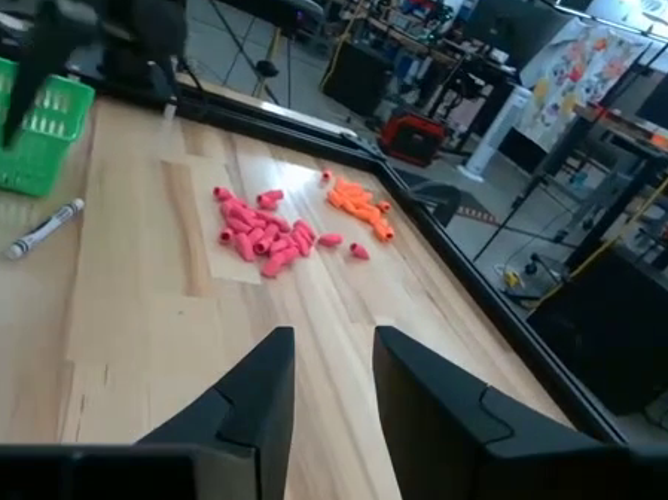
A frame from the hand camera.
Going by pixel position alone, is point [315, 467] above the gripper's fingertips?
No.
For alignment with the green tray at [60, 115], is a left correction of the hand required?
yes
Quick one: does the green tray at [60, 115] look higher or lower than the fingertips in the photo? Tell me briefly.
The green tray at [60, 115] is higher in the photo.
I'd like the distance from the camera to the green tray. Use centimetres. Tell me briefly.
Maybe 38.1 cm.
